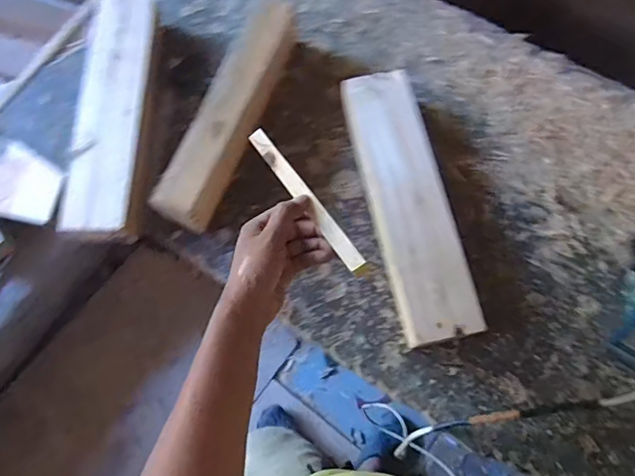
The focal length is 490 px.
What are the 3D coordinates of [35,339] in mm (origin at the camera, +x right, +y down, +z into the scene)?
(-794, 285, 1332)

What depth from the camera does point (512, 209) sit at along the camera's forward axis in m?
0.725

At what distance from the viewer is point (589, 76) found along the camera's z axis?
0.788 m

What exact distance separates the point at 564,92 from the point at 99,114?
71.2cm

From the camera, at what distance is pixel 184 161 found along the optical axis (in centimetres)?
67.2

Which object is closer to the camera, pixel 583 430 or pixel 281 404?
pixel 583 430

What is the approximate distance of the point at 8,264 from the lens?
1.240m

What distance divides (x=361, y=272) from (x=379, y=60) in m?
0.365

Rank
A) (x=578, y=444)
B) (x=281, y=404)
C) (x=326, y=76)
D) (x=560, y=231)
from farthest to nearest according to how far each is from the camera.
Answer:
(x=281, y=404)
(x=326, y=76)
(x=560, y=231)
(x=578, y=444)

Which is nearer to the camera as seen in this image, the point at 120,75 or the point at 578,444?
the point at 578,444

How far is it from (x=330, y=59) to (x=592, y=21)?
68.4 cm

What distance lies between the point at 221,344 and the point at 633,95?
2.450 ft

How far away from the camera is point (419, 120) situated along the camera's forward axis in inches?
27.58

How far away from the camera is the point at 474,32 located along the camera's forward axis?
830 millimetres

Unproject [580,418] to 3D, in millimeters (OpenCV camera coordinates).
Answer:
(337, 232, 644)

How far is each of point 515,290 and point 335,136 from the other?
1.133 feet

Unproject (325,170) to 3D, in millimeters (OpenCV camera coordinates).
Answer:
(10, -104, 743)

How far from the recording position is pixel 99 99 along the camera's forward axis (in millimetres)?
708

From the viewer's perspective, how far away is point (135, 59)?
731 millimetres

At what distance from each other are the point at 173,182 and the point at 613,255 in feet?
2.035

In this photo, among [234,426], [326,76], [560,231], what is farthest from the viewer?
[326,76]

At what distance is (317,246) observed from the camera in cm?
49.7
